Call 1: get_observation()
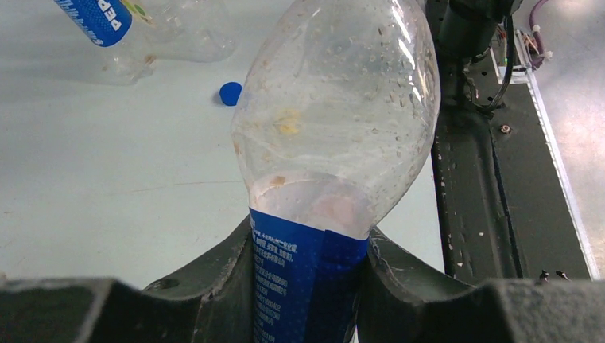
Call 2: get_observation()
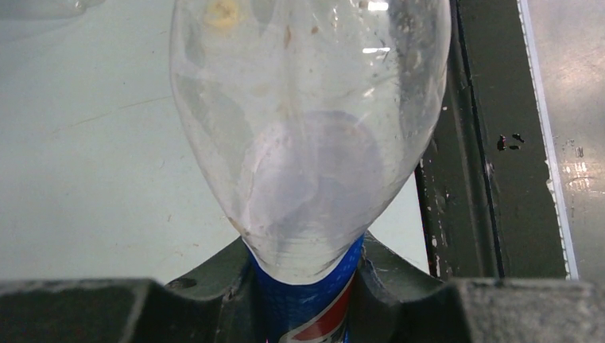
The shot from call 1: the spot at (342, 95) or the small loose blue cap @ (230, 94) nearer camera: the spot at (342, 95)
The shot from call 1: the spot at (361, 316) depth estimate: 0.098 m
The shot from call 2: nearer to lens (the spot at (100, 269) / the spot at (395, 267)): the spot at (395, 267)
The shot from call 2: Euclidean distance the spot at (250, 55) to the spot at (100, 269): 0.348 m
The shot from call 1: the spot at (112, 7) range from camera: 0.387 m
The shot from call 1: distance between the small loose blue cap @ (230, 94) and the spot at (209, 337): 0.394 m
